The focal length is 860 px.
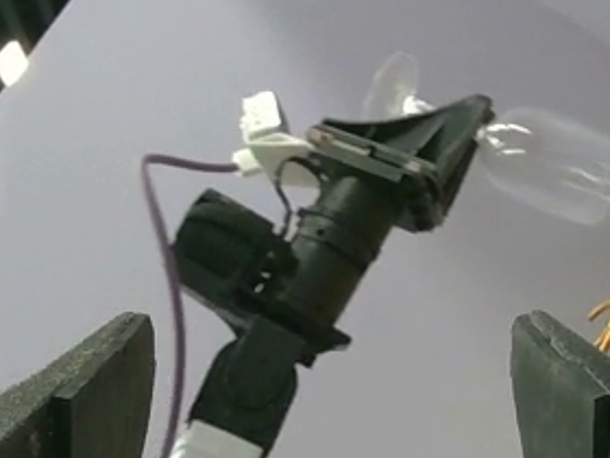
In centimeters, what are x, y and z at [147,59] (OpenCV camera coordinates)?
(-17.9, -19.2, 98.4)

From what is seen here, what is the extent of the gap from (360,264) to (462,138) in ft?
0.369

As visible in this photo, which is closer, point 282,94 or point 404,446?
point 404,446

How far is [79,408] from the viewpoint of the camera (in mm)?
106

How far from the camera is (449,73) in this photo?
3.209ft

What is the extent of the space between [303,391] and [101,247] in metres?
0.268

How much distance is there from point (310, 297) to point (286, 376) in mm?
53

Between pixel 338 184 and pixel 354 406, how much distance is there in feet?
1.153

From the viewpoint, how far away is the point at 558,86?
3.202ft

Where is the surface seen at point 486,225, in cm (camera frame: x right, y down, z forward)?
(19.8, -0.3, 92.5)

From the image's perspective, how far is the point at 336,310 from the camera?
1.847 feet

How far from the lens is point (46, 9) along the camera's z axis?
10.748 feet

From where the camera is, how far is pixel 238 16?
0.997 meters

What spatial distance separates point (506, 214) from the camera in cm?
93.0

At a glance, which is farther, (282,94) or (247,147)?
(282,94)

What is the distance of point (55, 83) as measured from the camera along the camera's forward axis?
0.977 meters

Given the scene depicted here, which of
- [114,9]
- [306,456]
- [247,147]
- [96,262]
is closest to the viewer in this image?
[247,147]
